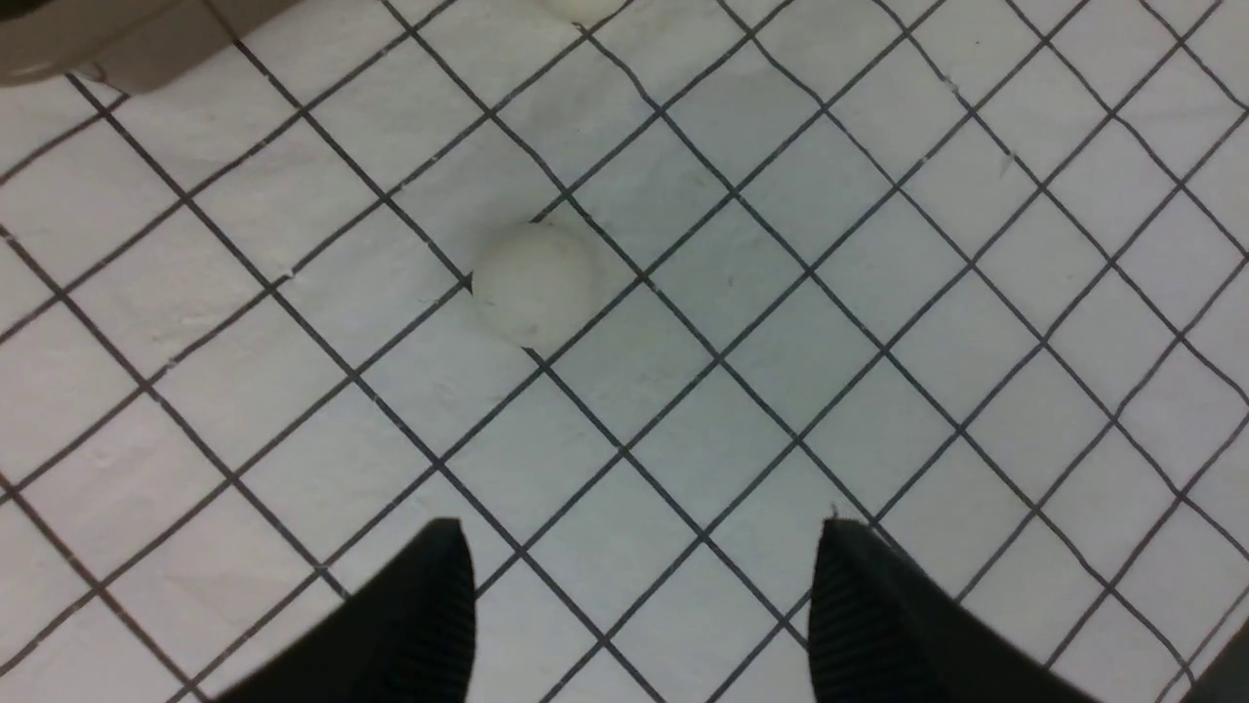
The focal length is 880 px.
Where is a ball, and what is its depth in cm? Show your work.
Pixel: (535, 274)
Endpoints: (500, 335), (576, 236)
Size in pixels = √((576 - 500)² + (335 - 236)²) = 125 px
Actual size ≈ 3.9 cm
Distance = focal length · actual size / size in pixels = 880 · 3.9 / 125 = 27.5 cm
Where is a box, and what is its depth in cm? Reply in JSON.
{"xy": [171, 32], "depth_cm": 26.4}
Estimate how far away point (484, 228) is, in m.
0.302
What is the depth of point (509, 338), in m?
0.275
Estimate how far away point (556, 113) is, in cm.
31.3
